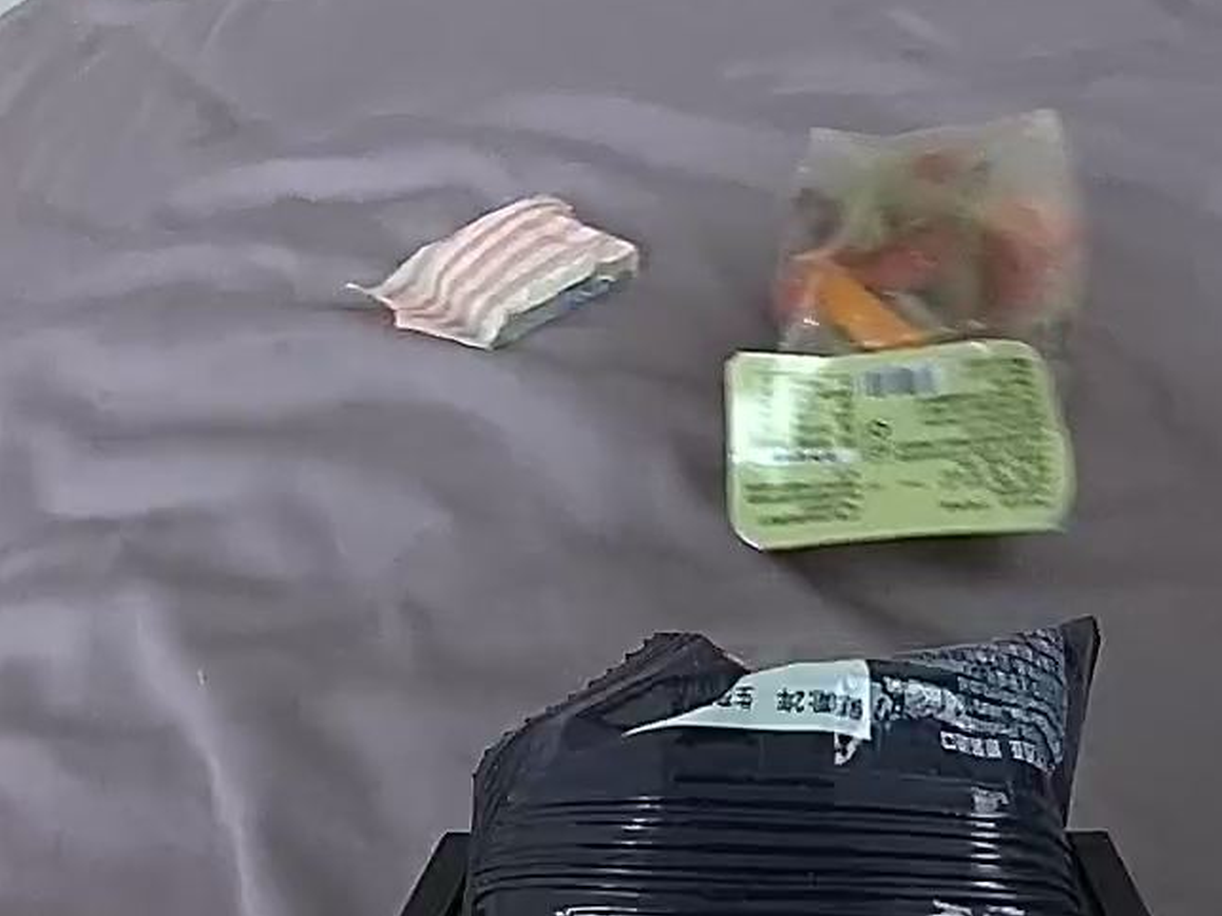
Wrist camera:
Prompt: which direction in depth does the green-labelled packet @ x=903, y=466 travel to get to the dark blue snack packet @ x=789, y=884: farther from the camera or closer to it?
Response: closer

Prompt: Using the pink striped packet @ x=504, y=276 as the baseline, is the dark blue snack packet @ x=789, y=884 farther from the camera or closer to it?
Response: closer

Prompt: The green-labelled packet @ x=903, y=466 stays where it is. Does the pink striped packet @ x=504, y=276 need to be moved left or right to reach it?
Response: right

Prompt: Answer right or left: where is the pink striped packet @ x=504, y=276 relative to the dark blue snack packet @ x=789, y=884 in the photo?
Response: left

